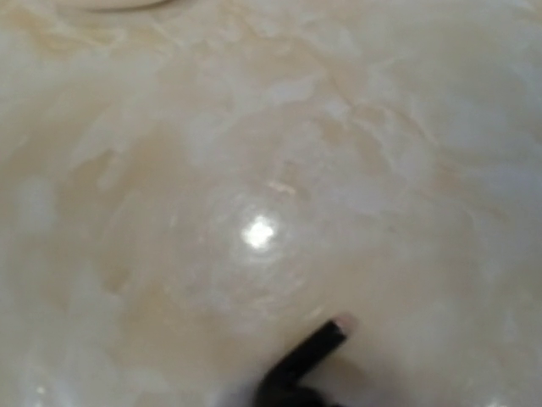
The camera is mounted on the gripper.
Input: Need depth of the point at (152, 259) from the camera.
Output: 10.9 centimetres
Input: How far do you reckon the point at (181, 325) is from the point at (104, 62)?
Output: 8.3 centimetres
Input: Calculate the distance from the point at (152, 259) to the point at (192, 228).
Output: 1.3 centimetres
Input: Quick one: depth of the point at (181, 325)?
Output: 10.5 centimetres
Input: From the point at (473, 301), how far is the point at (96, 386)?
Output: 9.9 centimetres
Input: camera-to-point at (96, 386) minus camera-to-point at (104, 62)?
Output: -2.5 centimetres
